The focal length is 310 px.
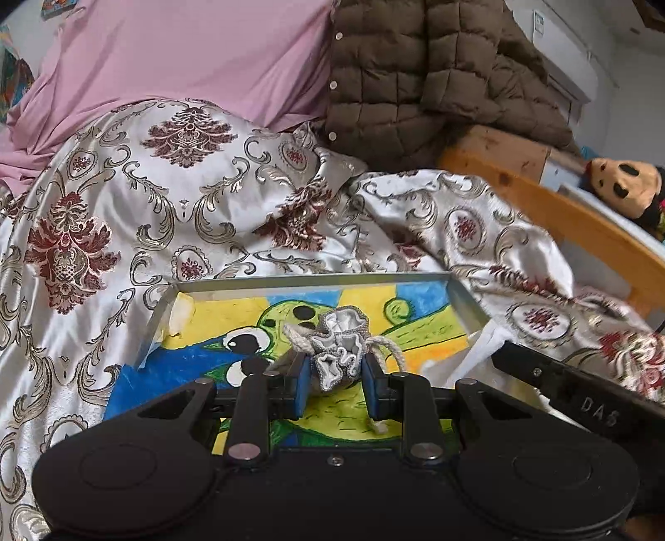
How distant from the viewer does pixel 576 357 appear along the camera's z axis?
0.25 meters

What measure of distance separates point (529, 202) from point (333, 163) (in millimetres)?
361

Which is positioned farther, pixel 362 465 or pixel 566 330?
pixel 566 330

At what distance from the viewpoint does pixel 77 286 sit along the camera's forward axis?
1.017 ft

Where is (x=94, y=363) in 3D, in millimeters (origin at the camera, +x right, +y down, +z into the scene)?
(-251, 79, 243)

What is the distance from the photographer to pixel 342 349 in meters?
0.15

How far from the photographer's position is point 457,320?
1.167 feet

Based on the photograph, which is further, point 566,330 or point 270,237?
point 270,237

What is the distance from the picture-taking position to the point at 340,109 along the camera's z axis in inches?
26.33

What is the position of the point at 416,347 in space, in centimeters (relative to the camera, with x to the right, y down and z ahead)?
(8.6, 6.4, 32.4)

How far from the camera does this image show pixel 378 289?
38.7 cm

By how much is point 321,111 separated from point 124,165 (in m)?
0.70

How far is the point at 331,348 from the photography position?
5.76 inches

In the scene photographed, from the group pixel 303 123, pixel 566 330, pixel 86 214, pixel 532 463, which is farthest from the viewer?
pixel 303 123

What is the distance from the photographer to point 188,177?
42.2 centimetres

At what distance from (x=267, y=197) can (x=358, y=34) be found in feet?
1.64

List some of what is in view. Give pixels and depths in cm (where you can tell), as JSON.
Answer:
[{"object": "little grey drawstring pouch", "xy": [339, 354], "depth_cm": 14.5}, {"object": "cord", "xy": [397, 352]}, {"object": "shallow tray", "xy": [466, 300], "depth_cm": 36.0}, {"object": "plush toy", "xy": [624, 185]}, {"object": "wooden bed rail", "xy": [561, 217], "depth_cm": 38.4}, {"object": "shiny bedspread", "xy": [166, 208], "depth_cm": 38.7}]

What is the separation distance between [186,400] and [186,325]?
0.27m
